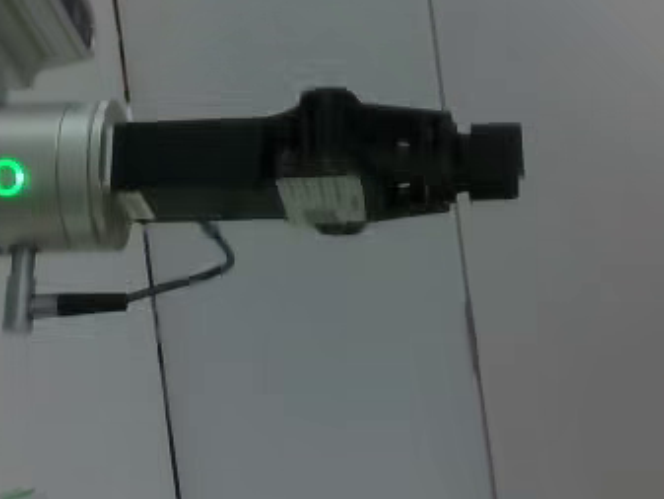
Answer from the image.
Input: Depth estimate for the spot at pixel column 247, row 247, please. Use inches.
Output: roughly 37.1 in
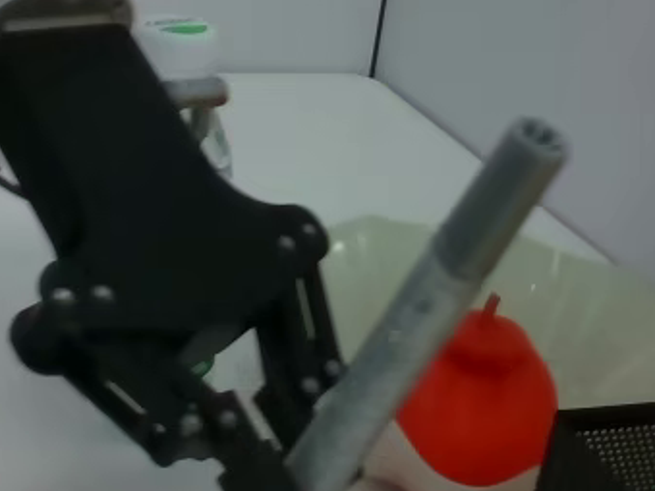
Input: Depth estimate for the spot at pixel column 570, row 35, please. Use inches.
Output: roughly 29.7 in
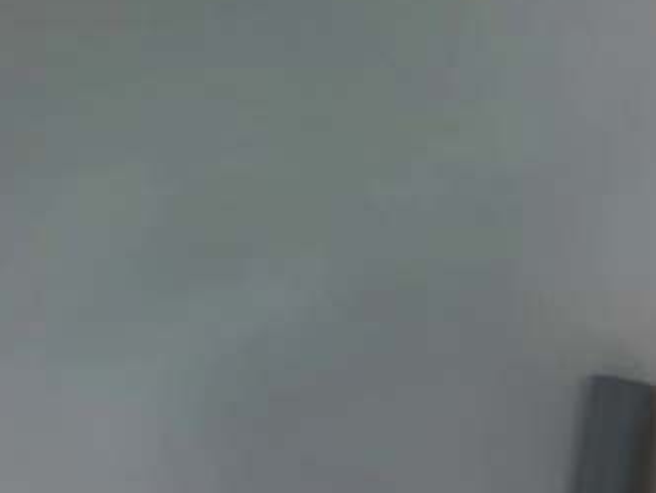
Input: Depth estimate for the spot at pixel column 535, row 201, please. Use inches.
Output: roughly 7.8 in
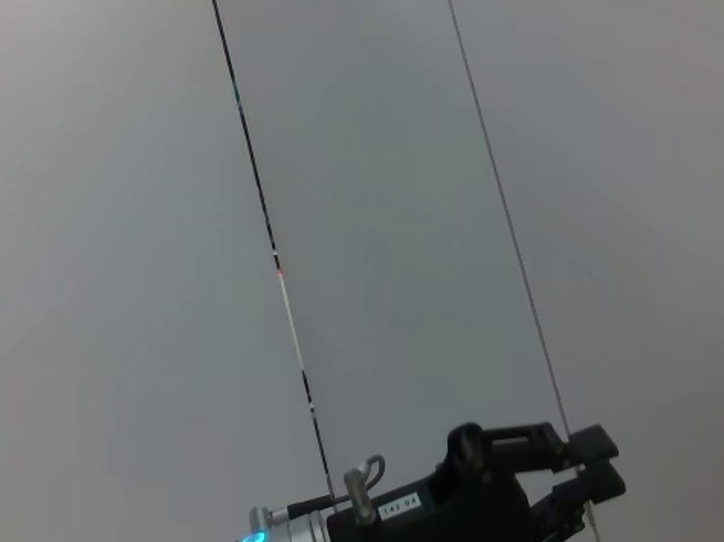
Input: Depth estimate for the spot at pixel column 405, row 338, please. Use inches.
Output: roughly 36.0 in
